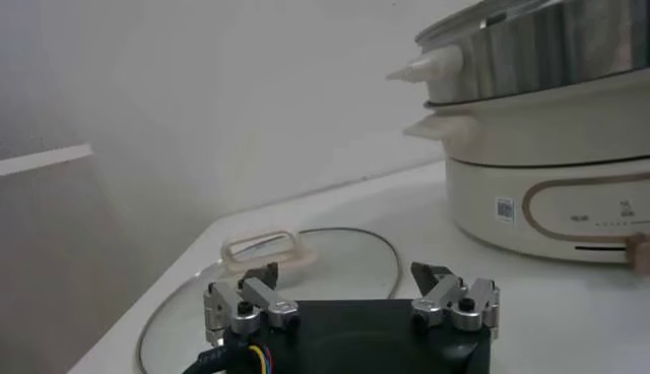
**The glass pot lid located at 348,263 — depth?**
383 mm

